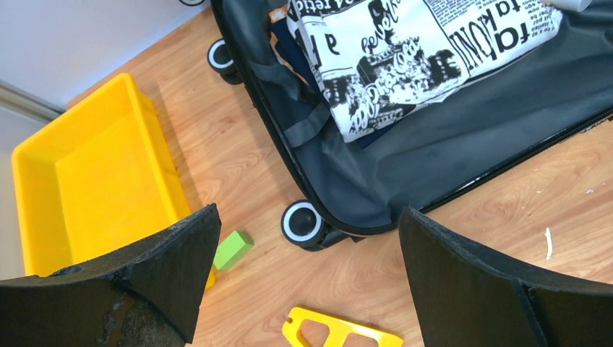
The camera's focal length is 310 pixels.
(1) The luggage at (463,140) won't move. To reach it, does the small green block at (235,246) go up or down in the image?
Solution: up
(2) Would you say my fingertips are to the right of the luggage at (463,140)?
Solution: no
(3) If the robot picked up the small green block at (235,246), would it need to carry it left or right to reach the luggage at (463,140)?
Solution: right
(4) Would the fingertips move past the small green block at (235,246) with the gripper advancing 7 inches?
Solution: yes
